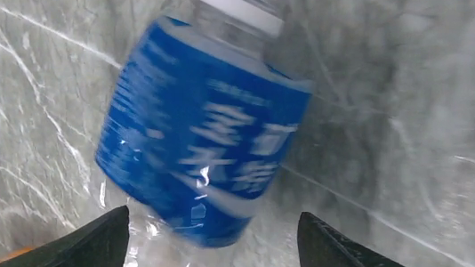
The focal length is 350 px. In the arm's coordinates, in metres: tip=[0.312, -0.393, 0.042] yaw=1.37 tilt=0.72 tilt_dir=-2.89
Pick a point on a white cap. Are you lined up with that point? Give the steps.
White cap: at (229, 4)
Where the gripper would land if lowered vertically: (235, 200)
Error right in the picture ≈ 0.013 m
Error up in the picture ≈ 0.079 m
Picture right, in the arm's axes = (cos(yaw), sin(yaw)) = (cos(1.37), sin(1.37)) = (0.199, 0.980)
Picture up, in the arm's axes = (-sin(yaw), cos(yaw)) = (-0.980, 0.199)
Move = error right · picture right + error up · picture up = 0.013 · (0.199, 0.980) + 0.079 · (-0.980, 0.199) = (-0.075, 0.028) m
Target = tip + move = (0.312, -0.393) + (-0.075, 0.028) = (0.237, -0.365) m
Distance to move = √((-0.075)² + 0.028²) = 0.080 m
Lined up (within 0.02 m)? 0.080 ≥ 0.02, so no
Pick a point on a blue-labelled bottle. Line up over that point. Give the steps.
Blue-labelled bottle: at (204, 119)
Where the gripper would land if lowered vertically: (235, 200)
Error right in the picture ≈ 0.010 m (measured parallel to the ground, though from here the point appears left of the landing spot)
Error up in the picture ≈ 0.044 m
Picture right, in the arm's axes = (cos(yaw), sin(yaw)) = (cos(1.37), sin(1.37)) = (0.199, 0.980)
Picture up, in the arm's axes = (-sin(yaw), cos(yaw)) = (-0.980, 0.199)
Move = error right · picture right + error up · picture up = 0.010 · (0.199, 0.980) + 0.044 · (-0.980, 0.199) = (-0.041, 0.019) m
Target = tip + move = (0.312, -0.393) + (-0.041, 0.019) = (0.271, -0.374) m
Distance to move = √((-0.041)² + 0.019²) = 0.045 m
Lined up to begin with (within 0.02 m)? 0.045 ≥ 0.02, so no
